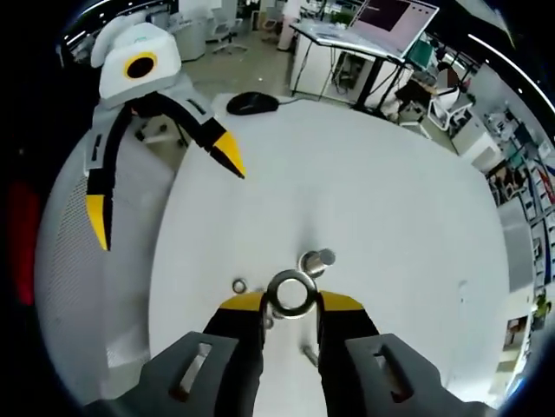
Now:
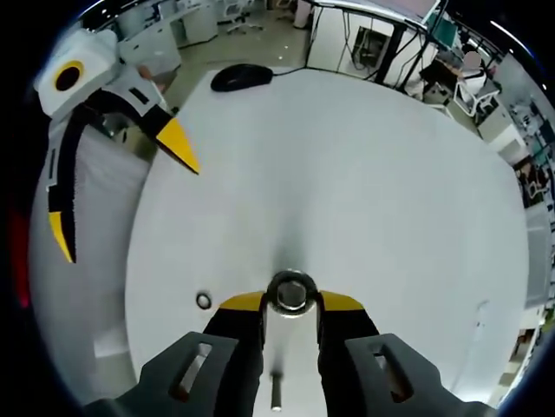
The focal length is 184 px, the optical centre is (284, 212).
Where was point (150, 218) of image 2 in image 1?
[179, 219]
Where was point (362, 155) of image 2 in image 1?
[352, 170]
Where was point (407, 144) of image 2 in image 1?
[385, 161]
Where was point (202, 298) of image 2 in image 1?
[238, 284]
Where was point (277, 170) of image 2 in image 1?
[291, 182]
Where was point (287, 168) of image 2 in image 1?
[299, 181]
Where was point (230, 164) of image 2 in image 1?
[253, 176]
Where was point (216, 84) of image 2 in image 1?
[231, 108]
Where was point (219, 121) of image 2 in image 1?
[238, 140]
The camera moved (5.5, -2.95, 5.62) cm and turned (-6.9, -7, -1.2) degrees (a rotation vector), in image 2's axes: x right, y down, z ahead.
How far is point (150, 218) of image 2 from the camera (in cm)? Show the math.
In image 1: (179, 219)
Lens distortion: too large to triangulate
Estimated depth: about 19.6 cm
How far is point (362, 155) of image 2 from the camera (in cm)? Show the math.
In image 1: (352, 170)
Lens distortion: too large to triangulate
Estimated depth: about 22.7 cm
